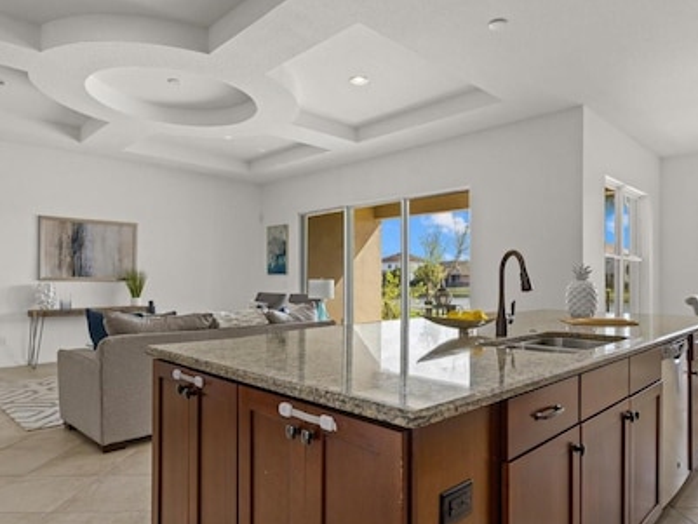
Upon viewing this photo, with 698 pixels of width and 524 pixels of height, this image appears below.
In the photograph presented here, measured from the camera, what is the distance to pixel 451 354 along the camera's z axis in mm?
1577

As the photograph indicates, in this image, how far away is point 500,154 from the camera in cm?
547

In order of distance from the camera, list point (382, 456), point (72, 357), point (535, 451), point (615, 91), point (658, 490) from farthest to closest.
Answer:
1. point (615, 91)
2. point (72, 357)
3. point (658, 490)
4. point (535, 451)
5. point (382, 456)

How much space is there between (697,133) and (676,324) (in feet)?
13.5

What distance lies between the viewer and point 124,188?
7487 mm

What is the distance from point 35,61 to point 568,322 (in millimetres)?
4224

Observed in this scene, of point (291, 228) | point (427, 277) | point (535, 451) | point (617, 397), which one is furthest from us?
point (291, 228)

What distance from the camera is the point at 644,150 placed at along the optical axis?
6.21 metres

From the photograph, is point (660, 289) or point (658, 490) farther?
point (660, 289)

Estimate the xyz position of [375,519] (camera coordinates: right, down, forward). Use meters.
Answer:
(0.05, 0.49, 0.94)

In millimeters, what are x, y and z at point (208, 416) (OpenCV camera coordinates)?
(-396, 442, 1448)

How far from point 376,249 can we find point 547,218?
2.72 m

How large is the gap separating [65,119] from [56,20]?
2676 mm

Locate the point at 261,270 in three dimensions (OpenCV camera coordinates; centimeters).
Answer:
(-143, 17, 866)

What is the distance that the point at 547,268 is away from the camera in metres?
4.95

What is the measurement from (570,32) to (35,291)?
258 inches

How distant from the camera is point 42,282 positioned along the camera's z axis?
6.72 m

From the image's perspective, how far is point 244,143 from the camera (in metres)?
7.05

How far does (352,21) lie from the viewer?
3351 mm

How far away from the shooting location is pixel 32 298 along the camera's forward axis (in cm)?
668

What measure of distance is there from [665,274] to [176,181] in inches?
278

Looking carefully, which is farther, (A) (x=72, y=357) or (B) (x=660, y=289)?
(B) (x=660, y=289)

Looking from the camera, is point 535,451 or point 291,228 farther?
point 291,228
